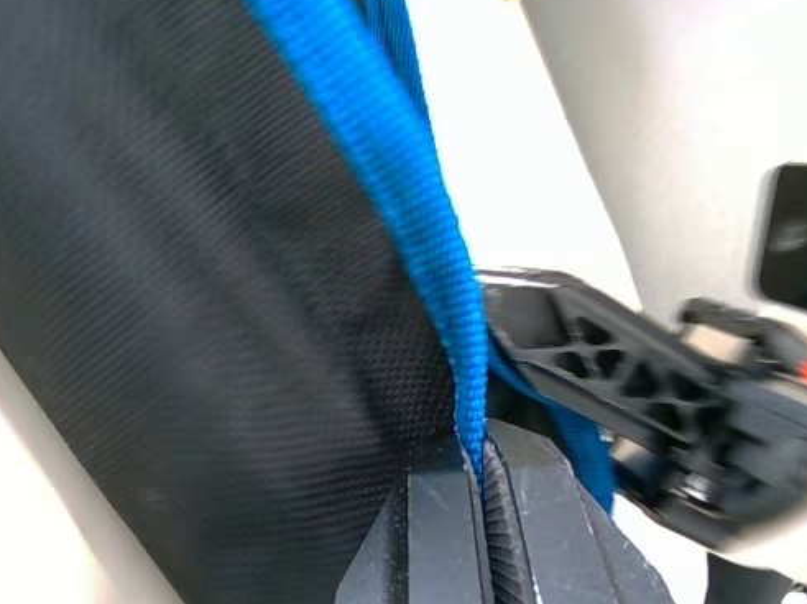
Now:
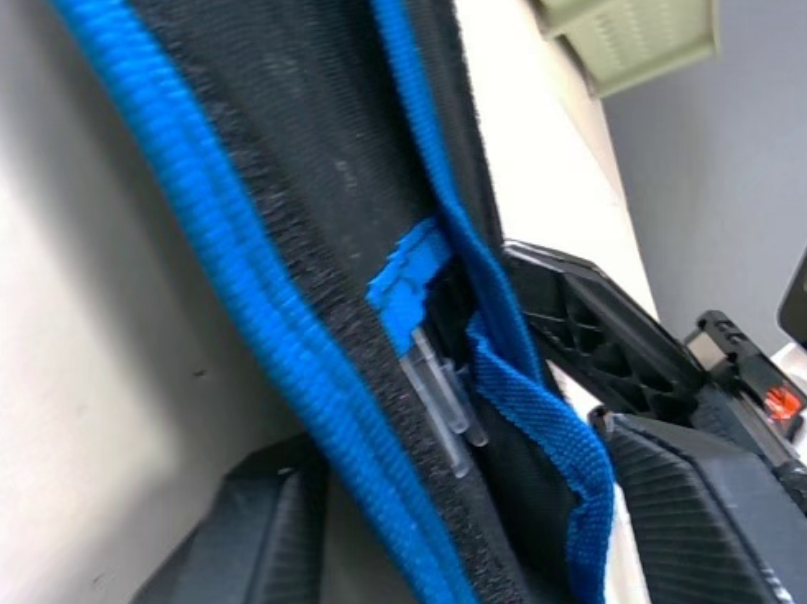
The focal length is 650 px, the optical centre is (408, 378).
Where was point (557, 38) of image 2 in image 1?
out of view
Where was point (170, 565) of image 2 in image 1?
on the gripper
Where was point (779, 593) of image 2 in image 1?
on the gripper
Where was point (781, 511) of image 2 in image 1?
on the gripper
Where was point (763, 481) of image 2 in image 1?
on the gripper
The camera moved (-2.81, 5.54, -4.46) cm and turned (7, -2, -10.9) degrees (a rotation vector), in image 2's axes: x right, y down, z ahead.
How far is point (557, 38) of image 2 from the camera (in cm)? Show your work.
In image 1: out of view, so can't triangulate
Depth ≈ 52.5 cm
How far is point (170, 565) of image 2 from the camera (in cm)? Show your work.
In image 1: it moves with the camera, so can't triangulate
Depth ≈ 6.3 cm
